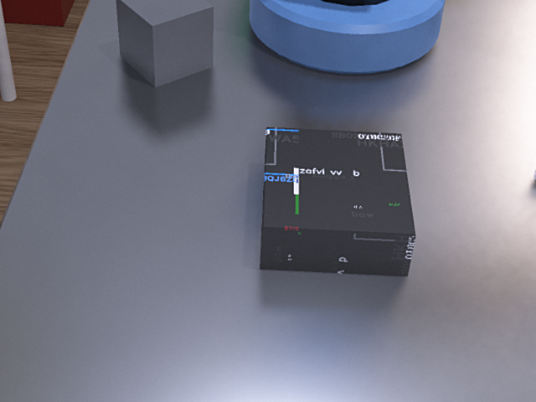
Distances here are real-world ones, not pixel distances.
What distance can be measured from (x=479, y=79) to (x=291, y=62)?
11.9 centimetres

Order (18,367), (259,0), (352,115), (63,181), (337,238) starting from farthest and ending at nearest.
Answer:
(259,0) → (352,115) → (63,181) → (337,238) → (18,367)

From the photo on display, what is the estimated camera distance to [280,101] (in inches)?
21.72

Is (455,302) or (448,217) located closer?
(455,302)

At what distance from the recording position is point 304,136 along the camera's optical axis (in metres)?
0.479

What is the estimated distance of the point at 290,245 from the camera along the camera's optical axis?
0.432 metres

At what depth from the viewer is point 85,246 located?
45.1 cm

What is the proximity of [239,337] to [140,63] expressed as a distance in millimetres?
219

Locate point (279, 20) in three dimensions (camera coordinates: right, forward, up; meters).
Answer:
(0.007, 0.570, 0.112)

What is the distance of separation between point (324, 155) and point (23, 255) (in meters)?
0.157

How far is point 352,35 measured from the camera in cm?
55.6

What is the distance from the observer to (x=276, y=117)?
53.9cm

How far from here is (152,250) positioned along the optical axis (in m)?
0.451

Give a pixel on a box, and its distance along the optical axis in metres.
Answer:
(336, 203), 0.440 metres

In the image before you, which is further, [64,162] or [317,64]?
[317,64]

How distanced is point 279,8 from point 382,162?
15.3 centimetres

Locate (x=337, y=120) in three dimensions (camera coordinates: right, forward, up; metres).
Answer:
(0.041, 0.540, 0.048)

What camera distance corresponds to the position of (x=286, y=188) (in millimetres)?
447
